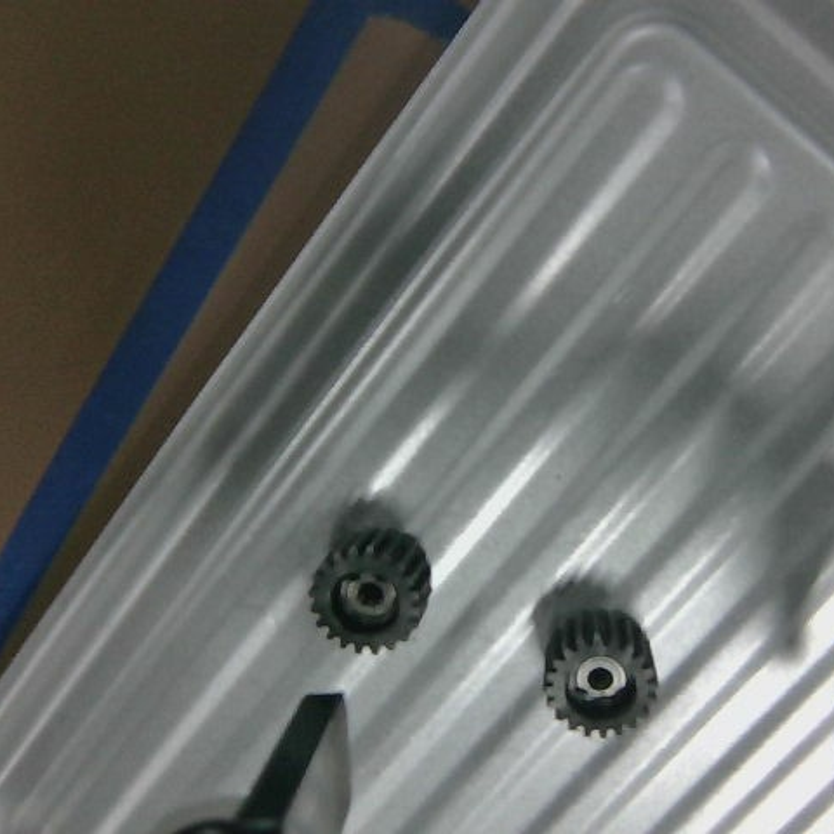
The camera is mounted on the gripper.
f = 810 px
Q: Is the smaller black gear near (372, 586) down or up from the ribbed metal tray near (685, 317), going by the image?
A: down
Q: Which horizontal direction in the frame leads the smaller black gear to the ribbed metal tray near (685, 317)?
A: right
